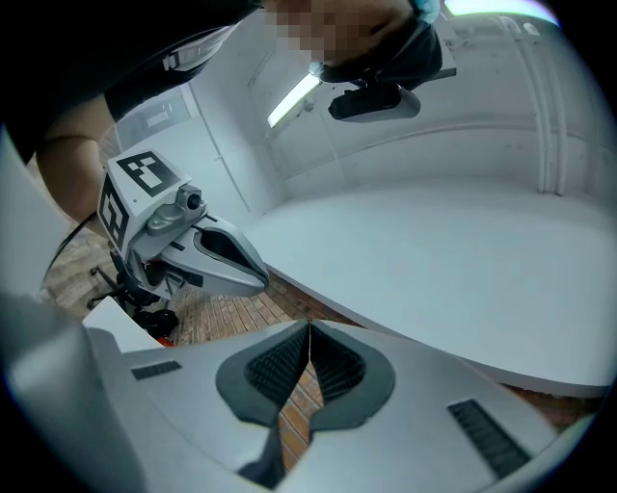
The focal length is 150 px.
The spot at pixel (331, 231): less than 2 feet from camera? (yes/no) no
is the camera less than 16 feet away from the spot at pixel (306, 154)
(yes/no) yes
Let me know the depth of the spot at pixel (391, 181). Maybe 5.1 feet.
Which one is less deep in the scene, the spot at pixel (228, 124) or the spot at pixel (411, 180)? The spot at pixel (411, 180) is closer to the camera.
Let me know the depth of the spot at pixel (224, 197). The spot at pixel (224, 197) sits about 8.1 feet away.
